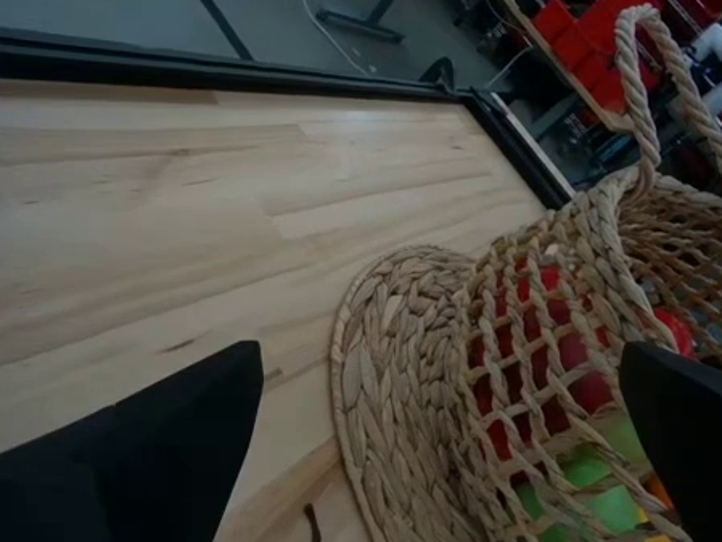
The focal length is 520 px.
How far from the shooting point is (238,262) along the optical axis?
1.162ft

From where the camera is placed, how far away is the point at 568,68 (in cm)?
210.9

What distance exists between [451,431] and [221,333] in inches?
6.30

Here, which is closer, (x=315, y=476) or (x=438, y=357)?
(x=315, y=476)

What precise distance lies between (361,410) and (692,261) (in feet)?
0.92

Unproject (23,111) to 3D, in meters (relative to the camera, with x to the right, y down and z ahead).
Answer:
(-0.196, -0.093, 0.319)

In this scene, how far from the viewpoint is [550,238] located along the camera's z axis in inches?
11.20

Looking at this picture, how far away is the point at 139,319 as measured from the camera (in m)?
0.29

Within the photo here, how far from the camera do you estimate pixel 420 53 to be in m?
3.69

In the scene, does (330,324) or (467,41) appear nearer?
(330,324)

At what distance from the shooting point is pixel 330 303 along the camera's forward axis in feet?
1.26

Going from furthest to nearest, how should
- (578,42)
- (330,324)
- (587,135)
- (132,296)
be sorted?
(587,135) > (578,42) > (330,324) > (132,296)

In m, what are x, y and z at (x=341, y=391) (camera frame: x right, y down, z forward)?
(-0.012, 0.077, 0.334)

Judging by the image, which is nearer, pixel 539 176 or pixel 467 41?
pixel 539 176

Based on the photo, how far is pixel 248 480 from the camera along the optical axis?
27.2 cm

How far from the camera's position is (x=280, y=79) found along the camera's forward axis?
514mm

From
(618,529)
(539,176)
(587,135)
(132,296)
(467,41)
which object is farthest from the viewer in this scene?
(467,41)

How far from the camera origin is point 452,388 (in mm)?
335

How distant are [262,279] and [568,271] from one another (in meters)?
0.20

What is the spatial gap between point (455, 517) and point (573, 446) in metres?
0.12

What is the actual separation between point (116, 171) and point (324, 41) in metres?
2.84

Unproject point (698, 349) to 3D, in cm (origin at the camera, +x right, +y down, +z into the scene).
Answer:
(26.5, 6.2, 38.5)

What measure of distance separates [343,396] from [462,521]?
0.11 metres
